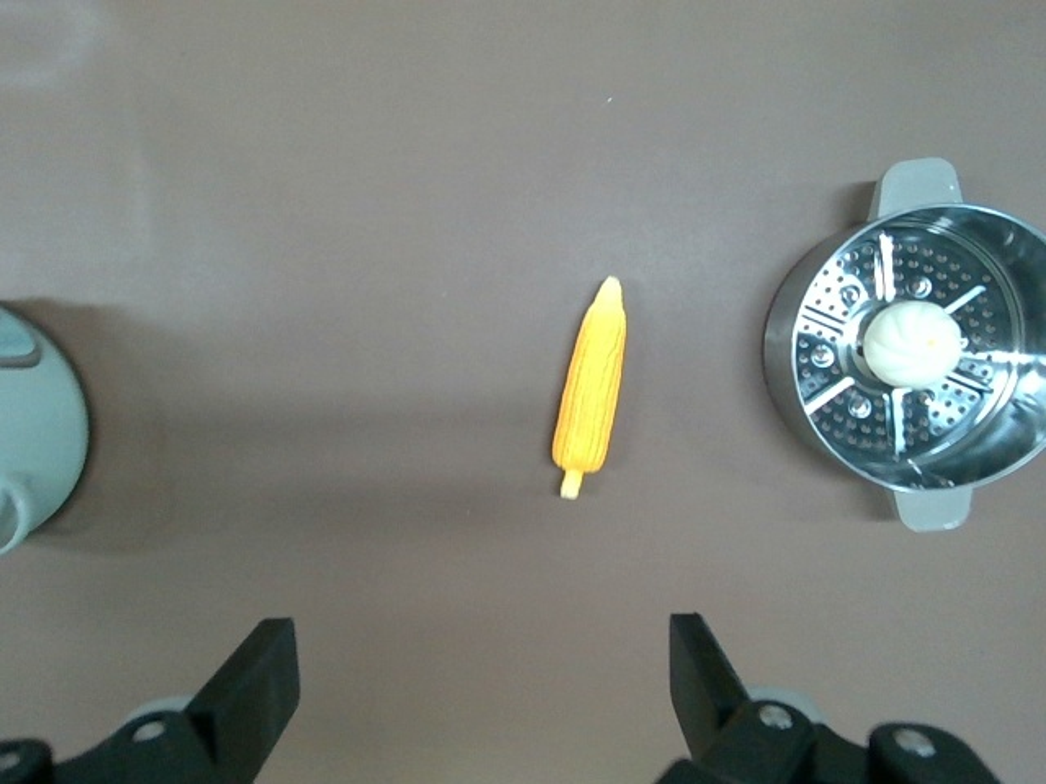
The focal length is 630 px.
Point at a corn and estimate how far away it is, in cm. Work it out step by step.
Location: (585, 407)
Endpoints: (569, 499), (613, 277)
Size in pixels = √((613 − 569)² + (499 − 277)²) = 226 px
Physical size ≈ 21.3 cm
Depth = focal length × physical size ÷ size in pixels = 630 × 21.3 ÷ 226 = 59.4 cm
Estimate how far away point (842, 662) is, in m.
0.627
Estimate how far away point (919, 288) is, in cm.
57.9
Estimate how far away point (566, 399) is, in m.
0.593
